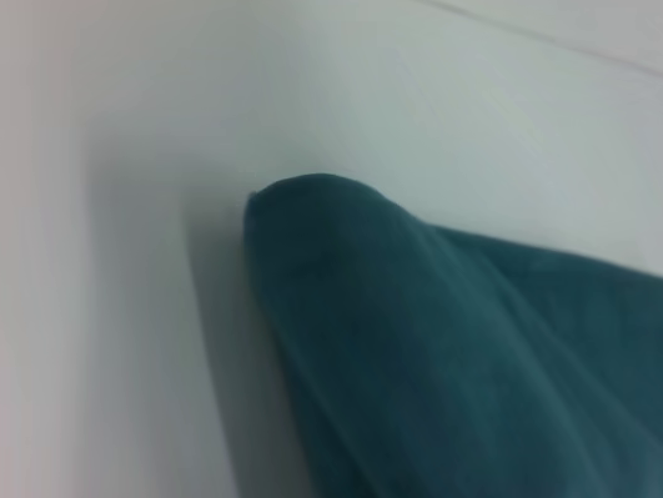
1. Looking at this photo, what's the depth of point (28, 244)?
8 in
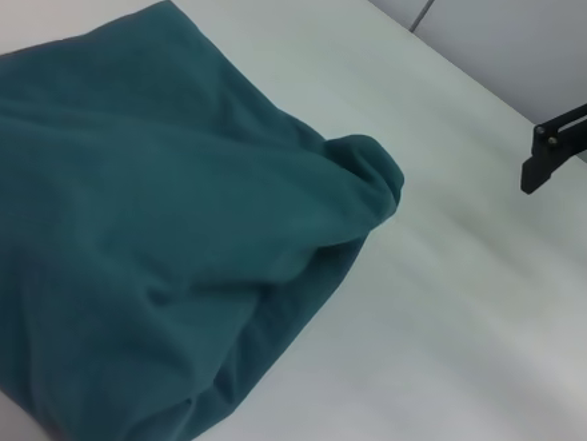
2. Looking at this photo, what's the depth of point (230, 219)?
17 in
